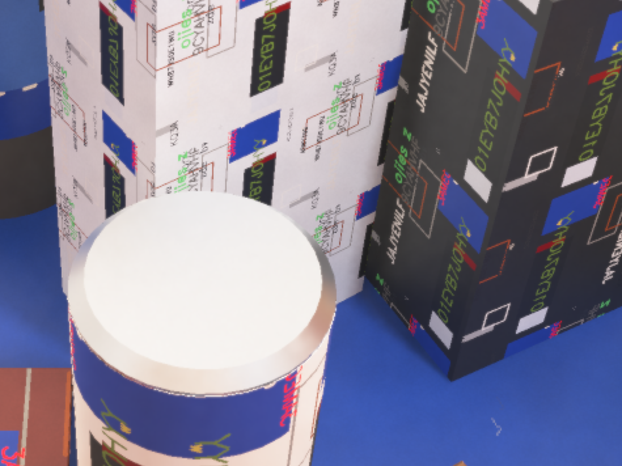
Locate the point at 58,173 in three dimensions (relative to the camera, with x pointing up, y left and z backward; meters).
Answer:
(0.019, 0.082, -0.439)

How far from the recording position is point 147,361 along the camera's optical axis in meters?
0.313

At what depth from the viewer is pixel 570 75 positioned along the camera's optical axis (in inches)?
15.06

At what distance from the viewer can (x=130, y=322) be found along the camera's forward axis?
0.320 metres

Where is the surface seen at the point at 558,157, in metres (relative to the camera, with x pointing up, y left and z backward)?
(0.022, -0.073, -0.409)

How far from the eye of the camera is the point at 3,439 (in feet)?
1.403

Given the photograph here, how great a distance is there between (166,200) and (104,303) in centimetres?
3.8

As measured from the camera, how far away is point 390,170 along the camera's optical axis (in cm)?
45.8

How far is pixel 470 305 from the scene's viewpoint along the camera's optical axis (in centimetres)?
44.2

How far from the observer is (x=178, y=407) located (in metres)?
0.317

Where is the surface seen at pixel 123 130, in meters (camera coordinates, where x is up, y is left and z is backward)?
(0.029, 0.053, -0.382)

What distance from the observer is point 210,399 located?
31.5 cm

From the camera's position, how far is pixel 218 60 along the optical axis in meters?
0.364
